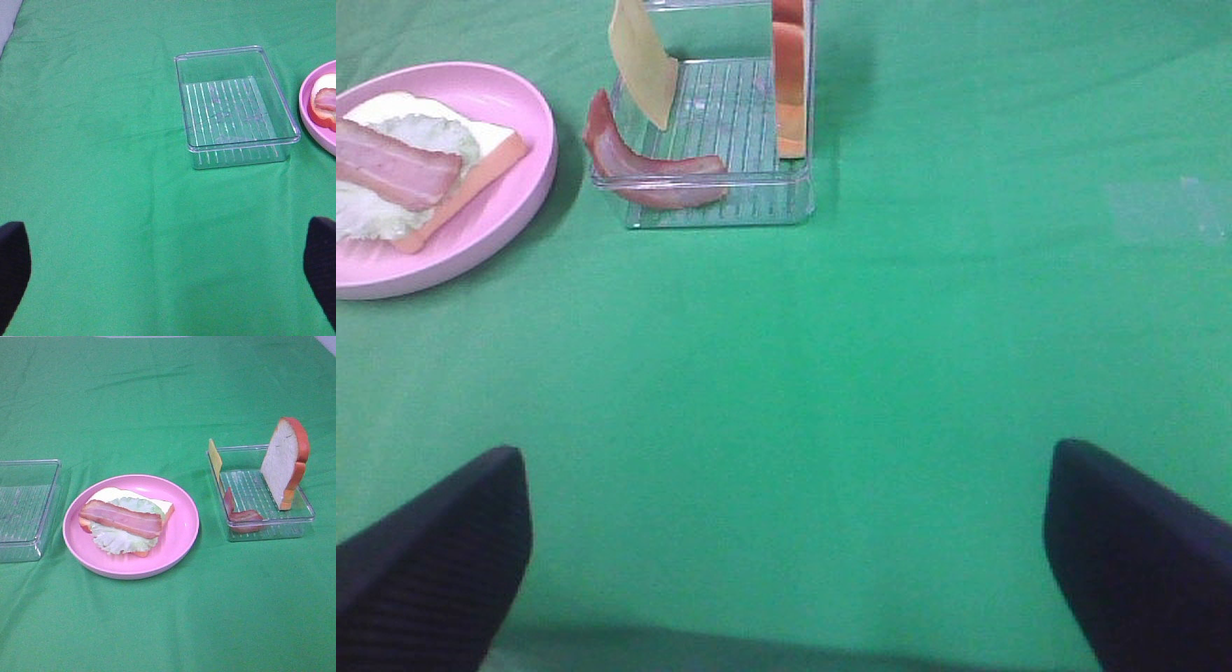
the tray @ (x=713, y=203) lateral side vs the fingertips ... left
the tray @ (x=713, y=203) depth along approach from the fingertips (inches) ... 13.0
